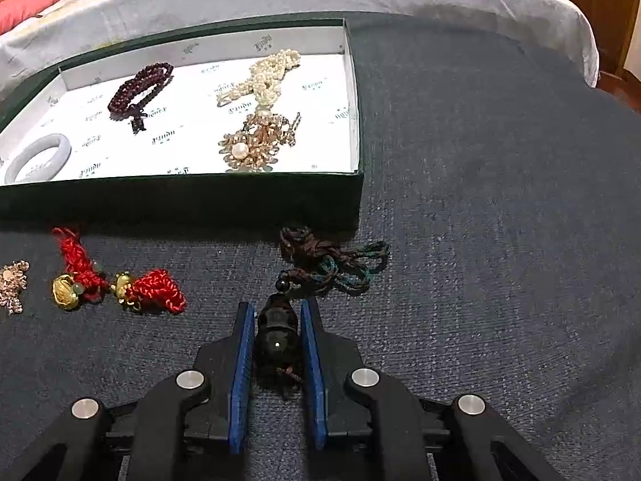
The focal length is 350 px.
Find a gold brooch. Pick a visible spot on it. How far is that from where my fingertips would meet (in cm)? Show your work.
Where the fingertips would meet: at (280, 322), depth ≈ 12.9 cm
Gold brooch: at (249, 149), depth ≈ 19.4 cm
Forward = object depth − fingertip depth = 19.4 − 12.9 = 6.5 cm
Right of the fingertips ≈ -1.7 cm
Down from the fingertips ≈ -8.0 cm
Straight-line distance = √(forward² + right² + down²) = √(6.5² + (-1.7)² + (-8.0)²) = 10.4 cm
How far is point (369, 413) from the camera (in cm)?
6.8
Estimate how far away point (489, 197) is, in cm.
16.4
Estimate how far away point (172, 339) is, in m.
0.137
